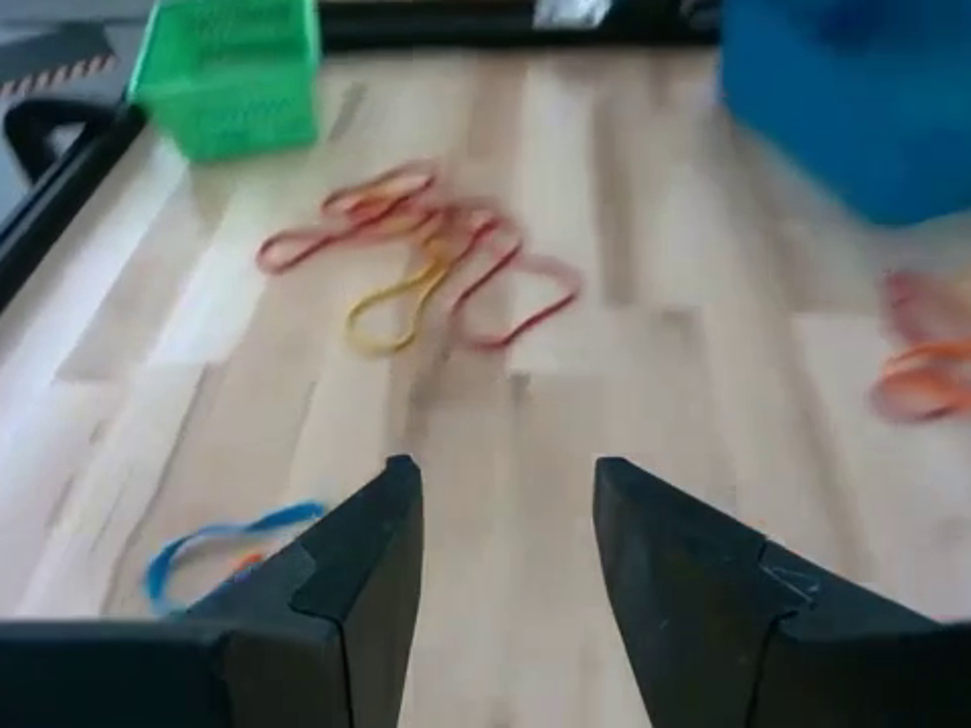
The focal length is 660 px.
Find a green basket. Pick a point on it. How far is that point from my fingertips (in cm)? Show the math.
Where the fingertips would meet: pixel (511, 484), depth ≈ 11.0 cm
Green basket: pixel (223, 81), depth ≈ 38.5 cm
Ahead = object depth − fingertip depth = 38.5 − 11.0 = 27.5 cm
Right of the fingertips ≈ -14.4 cm
Down from the fingertips ≈ -19.0 cm
Total distance = √(ahead² + right² + down²) = √(27.5² + (-14.4)² + (-19.0)²) = 36.4 cm
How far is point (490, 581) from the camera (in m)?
0.236
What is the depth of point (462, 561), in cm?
24.1
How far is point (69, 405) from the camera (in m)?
0.301
